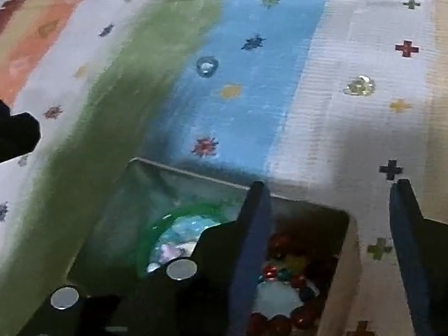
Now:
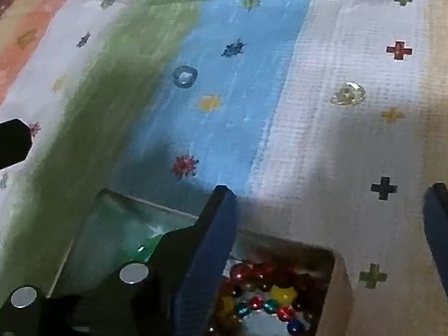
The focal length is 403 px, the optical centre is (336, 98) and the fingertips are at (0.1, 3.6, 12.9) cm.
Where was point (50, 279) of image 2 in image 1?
[71, 250]
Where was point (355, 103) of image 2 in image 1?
[366, 94]
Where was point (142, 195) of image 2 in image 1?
[171, 166]
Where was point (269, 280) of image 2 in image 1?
[283, 250]
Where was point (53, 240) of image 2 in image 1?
[75, 215]
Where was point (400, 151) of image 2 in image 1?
[406, 138]
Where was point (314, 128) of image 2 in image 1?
[328, 115]
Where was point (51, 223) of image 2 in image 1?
[74, 199]
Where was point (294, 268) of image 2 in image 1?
[310, 235]
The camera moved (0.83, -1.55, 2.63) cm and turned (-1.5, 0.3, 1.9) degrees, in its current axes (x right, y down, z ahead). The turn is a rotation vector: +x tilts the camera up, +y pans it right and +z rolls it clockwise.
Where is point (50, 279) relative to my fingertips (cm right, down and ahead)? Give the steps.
Same point in image 1: (71, 250)
Lens distortion: too large to triangulate
Depth ≈ 21.3 cm
Right of the camera ≈ -20.6 cm
Down from the camera ≈ 13.0 cm
Offset = (right, down, depth) - fingertips = (-20.6, 13.0, 21.3) - (0.1, 3.6, 12.9) = (-20.7, 9.4, 8.4) cm
Is that point where the fingertips would close? no
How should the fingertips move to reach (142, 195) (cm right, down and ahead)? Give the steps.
Same point in image 1: (171, 166)
Lens distortion: too large to triangulate
Depth ≈ 25.9 cm
Right of the camera ≈ -14.0 cm
Down from the camera ≈ 7.0 cm
Offset = (right, down, depth) - fingertips = (-14.0, 7.0, 25.9) - (0.1, 3.6, 12.9) = (-14.1, 3.4, 13.0) cm
Is that point where the fingertips would close? no
